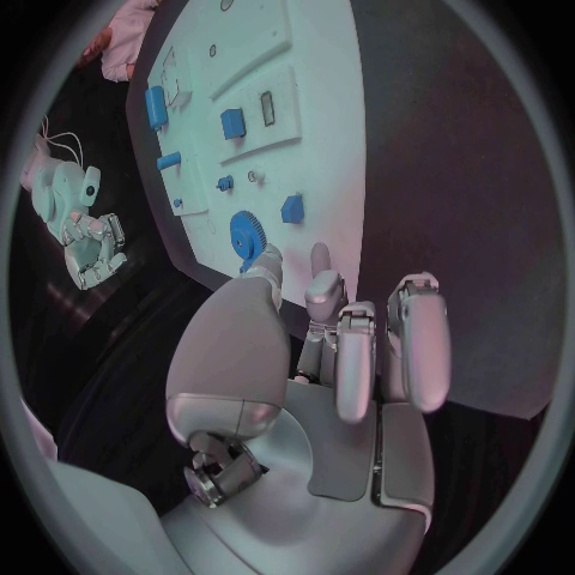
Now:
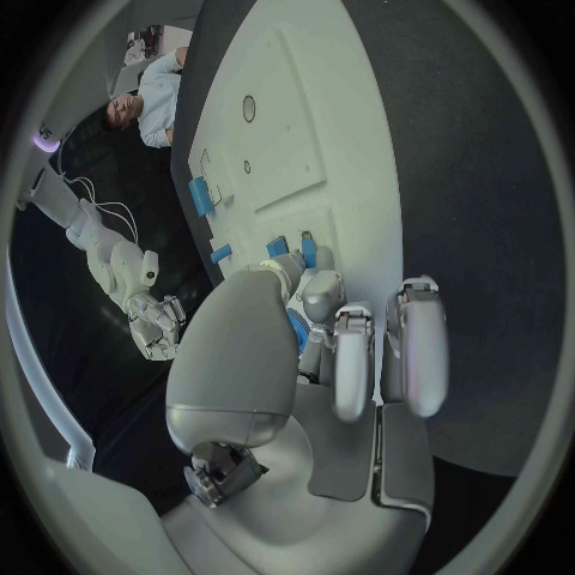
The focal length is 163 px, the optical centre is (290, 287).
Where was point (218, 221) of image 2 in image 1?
[170, 132]
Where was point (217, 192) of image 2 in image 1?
[175, 87]
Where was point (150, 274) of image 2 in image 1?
[89, 190]
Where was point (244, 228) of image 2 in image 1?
[198, 125]
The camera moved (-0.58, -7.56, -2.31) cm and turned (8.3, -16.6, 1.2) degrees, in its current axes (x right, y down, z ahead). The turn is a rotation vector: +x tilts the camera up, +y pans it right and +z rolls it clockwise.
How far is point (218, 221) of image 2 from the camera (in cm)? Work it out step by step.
In image 1: (170, 132)
Lens distortion: too large to triangulate
Estimated depth ~ 30.0 cm
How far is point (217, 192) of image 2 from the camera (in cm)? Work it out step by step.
In image 1: (175, 87)
Lens distortion: too large to triangulate
Estimated depth ~ 20.5 cm
